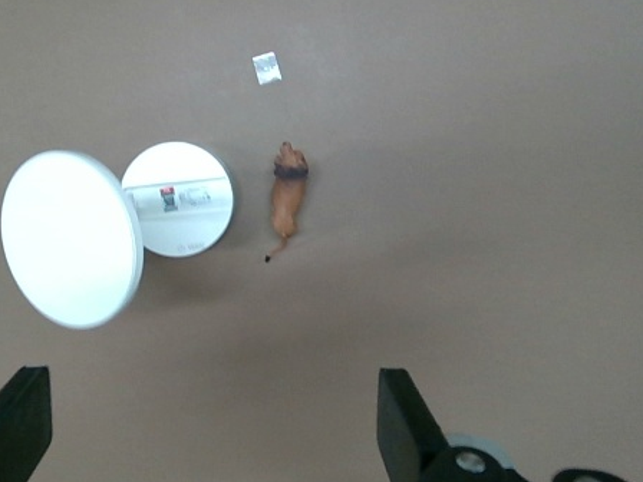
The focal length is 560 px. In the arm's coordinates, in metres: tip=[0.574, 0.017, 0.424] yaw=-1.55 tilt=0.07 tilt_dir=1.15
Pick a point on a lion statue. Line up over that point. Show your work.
Lion statue: at (290, 197)
Going straight down, the gripper lands at: (269, 208)
Offset right in the image ≈ 0.022 m
Offset up in the image ≈ 0.014 m
Image right, in the arm's axes = (cos(yaw), sin(yaw)) = (cos(-1.55), sin(-1.55)) = (0.021, -1.000)
Image up, in the arm's axes = (-sin(yaw), cos(yaw)) = (1.000, 0.021)
Move = offset right * image right + offset up * image up = 0.022 * (0.021, -1.000) + 0.014 * (1.000, 0.021) = (0.014, -0.022) m
New position = tip + move = (0.574, 0.017) + (0.014, -0.022) = (0.588, -0.005) m
Distance to move = sqrt(0.014^2 + (-0.022)^2) = 0.026 m
Lined up before the move (within 0.02 m)? 0.026 >= 0.02, so no
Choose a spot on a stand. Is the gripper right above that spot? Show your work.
Stand: at (180, 197)
Going straight down, the gripper lands at: (269, 208)
Offset right in the image ≈ -0.091 m
Offset up in the image ≈ 0.014 m
Image right, in the arm's axes = (cos(yaw), sin(yaw)) = (cos(-1.55), sin(-1.55)) = (0.021, -1.000)
Image up, in the arm's axes = (-sin(yaw), cos(yaw)) = (1.000, 0.021)
Move = offset right * image right + offset up * image up = -0.091 * (0.021, -1.000) + 0.014 * (1.000, 0.021) = (0.012, 0.091) m
New position = tip + move = (0.574, 0.017) + (0.012, 0.091) = (0.586, 0.108) m
Distance to move = sqrt(0.012^2 + 0.091^2) = 0.092 m
Lined up (within 0.02 m)? 0.092 >= 0.02, so no
